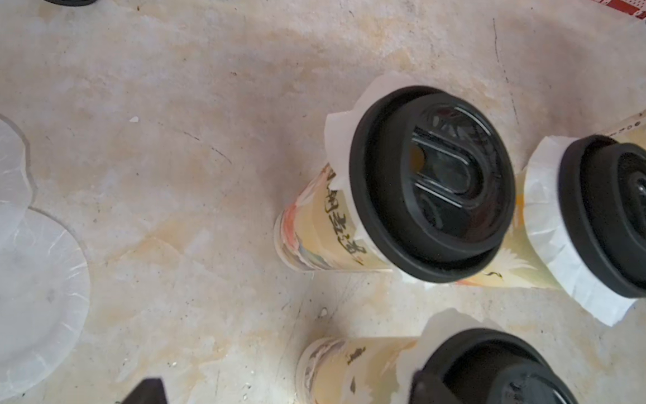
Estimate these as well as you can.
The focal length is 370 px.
Input: Which of the two, the point at (240, 62) or the point at (203, 282), is further from the camera? Return JSON.
Output: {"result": "point at (240, 62)"}
Input: please estimate depth for the point at (500, 376)
Answer in cm. Return JSON.
Output: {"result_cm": 15.9}
Input: Next: the point at (138, 241) or the point at (182, 19), which is closer to the camera? Return JSON.
Output: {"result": "point at (138, 241)"}
Input: How far does the camera sit from the point at (472, 358)? Answer in cm. Return JSON.
Output: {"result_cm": 16.8}
Input: depth of the point at (323, 101)
Answer in cm. Return JSON.
Output: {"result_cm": 38.2}
